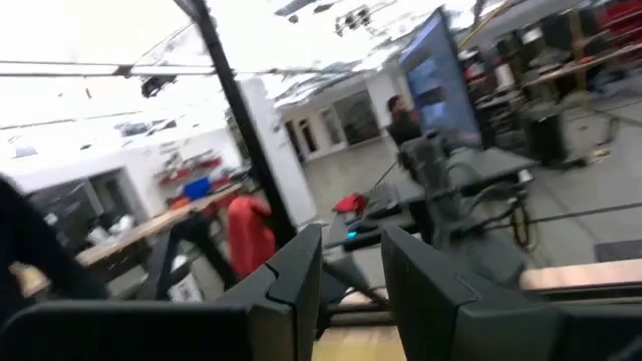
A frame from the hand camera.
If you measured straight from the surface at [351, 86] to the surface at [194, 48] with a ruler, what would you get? Approx. 243 centimetres.
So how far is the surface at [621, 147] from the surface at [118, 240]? Approx. 528 centimetres.
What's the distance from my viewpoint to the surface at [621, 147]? Approx. 355 centimetres.
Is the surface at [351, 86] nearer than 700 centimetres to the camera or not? Yes.
